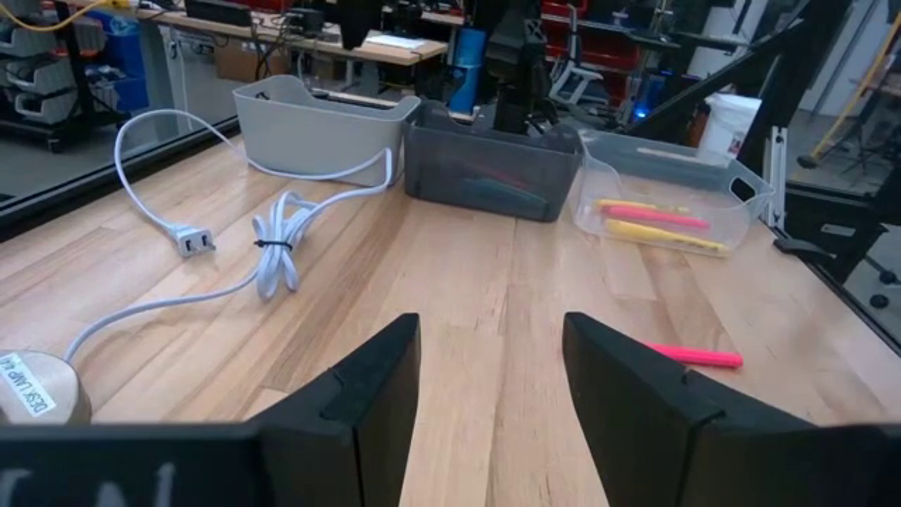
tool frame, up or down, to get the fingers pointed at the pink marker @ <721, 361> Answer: Down
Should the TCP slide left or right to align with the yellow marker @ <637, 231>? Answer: Right
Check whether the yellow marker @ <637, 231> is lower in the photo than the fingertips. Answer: No
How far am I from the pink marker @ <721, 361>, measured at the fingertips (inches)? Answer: 11.8 in
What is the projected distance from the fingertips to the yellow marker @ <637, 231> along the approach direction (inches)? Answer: 15.2 in
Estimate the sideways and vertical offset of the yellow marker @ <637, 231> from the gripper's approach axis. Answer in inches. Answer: Right by 7.5 in / down by 3.5 in
